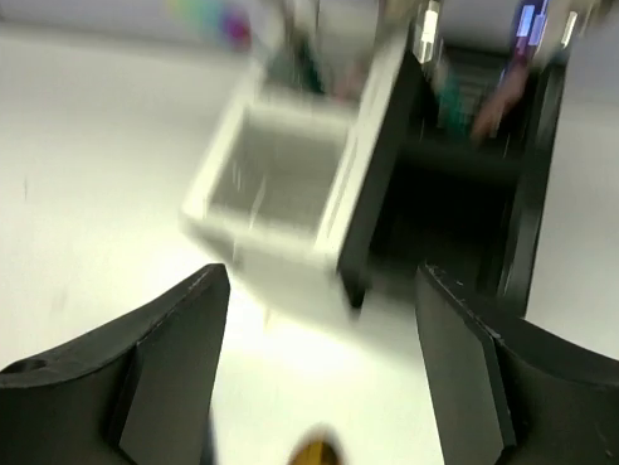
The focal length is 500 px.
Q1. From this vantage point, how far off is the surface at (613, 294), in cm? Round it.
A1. 38 cm

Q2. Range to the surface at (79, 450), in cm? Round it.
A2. 6 cm

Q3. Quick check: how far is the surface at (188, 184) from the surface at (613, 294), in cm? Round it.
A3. 38 cm

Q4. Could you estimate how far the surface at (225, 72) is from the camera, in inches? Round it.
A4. 20 in

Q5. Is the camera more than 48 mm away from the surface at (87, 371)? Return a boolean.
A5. true

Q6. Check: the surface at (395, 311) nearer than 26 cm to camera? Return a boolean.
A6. false

